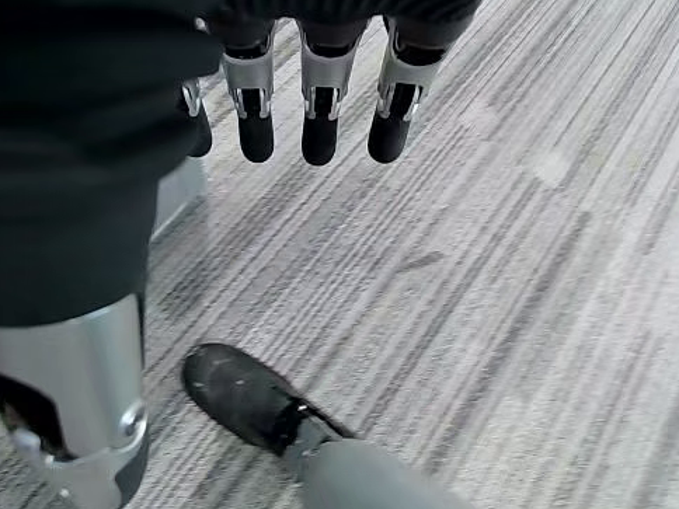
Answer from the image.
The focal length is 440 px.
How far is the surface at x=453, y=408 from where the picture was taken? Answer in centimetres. Depth: 45.0 centimetres.
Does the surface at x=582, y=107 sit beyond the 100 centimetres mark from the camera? No
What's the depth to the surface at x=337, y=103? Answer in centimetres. 17.5 centimetres or so.
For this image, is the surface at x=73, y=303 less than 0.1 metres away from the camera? Yes
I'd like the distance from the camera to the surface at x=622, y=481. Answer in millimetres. Looks like 466 millimetres.
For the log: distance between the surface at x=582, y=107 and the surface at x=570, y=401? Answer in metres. Roughly 0.392 metres in a straight line.
